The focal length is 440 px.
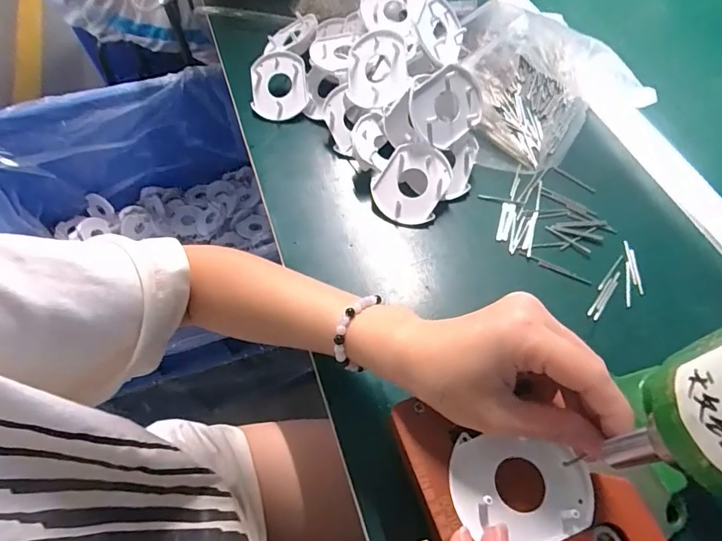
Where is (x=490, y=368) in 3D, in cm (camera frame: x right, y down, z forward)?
(5.9, 4.4, 19.8)

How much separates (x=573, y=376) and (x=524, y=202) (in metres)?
0.243

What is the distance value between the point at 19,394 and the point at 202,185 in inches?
30.10

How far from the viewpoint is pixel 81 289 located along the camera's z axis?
0.241 meters

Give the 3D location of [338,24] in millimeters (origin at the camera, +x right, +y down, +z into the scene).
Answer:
(-24, -270, 477)

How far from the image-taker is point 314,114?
461 millimetres

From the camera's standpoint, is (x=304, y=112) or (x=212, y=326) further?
(x=304, y=112)

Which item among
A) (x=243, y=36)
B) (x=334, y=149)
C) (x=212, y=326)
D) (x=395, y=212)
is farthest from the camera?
(x=243, y=36)

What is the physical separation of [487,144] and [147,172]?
26.98 inches

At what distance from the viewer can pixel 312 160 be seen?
429 mm

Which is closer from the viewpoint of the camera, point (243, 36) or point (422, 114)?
point (422, 114)

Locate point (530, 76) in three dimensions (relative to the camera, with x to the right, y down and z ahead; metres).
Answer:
(0.186, -0.212, 0.479)

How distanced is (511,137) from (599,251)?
148 millimetres

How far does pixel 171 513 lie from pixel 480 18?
541 millimetres

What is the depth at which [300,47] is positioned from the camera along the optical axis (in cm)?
47.9

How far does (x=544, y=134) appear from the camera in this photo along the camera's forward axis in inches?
17.33

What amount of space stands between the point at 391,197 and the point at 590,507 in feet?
0.866

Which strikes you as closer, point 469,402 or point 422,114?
point 469,402

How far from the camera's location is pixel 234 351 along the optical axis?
2.509 feet

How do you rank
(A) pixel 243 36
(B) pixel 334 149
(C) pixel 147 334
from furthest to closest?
1. (A) pixel 243 36
2. (B) pixel 334 149
3. (C) pixel 147 334

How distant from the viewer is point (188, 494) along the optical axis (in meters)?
0.352

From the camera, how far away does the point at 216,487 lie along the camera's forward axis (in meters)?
0.375

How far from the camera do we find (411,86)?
0.386 meters
